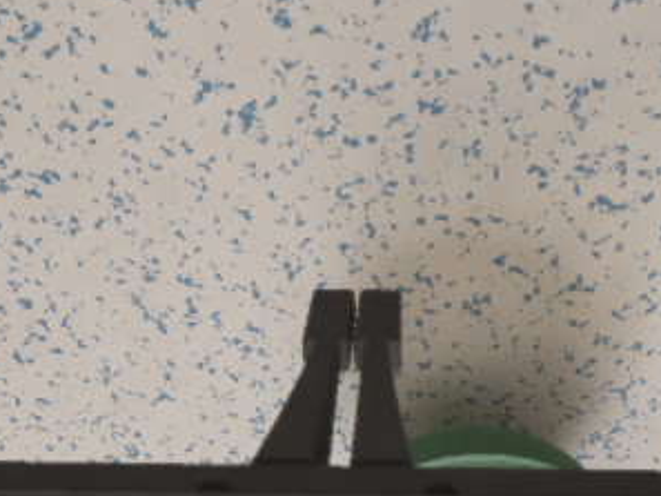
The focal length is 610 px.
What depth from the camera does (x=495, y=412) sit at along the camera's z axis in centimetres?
23.8

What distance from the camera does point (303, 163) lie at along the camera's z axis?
0.200m

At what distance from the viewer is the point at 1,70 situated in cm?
19.9

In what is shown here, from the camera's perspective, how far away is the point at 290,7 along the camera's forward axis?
17.8cm

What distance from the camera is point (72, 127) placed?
0.205 m

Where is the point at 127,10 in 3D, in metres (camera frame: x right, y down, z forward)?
(-0.058, -0.069, 0.185)

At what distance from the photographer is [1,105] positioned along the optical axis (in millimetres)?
205

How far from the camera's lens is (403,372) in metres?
0.234

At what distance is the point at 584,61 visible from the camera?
17.2cm

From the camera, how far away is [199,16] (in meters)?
0.183
